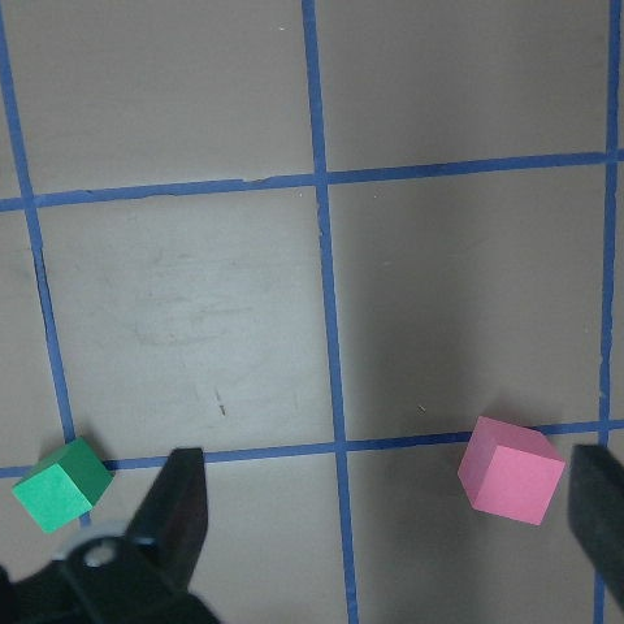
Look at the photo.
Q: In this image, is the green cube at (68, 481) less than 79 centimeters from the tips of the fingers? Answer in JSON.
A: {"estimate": true}
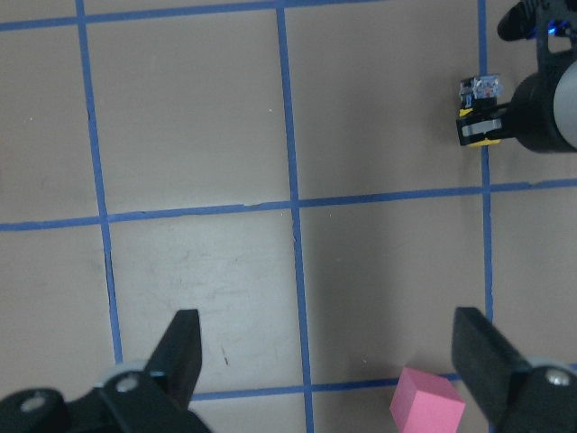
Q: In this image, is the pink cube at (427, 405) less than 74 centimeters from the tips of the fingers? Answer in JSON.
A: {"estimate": true}
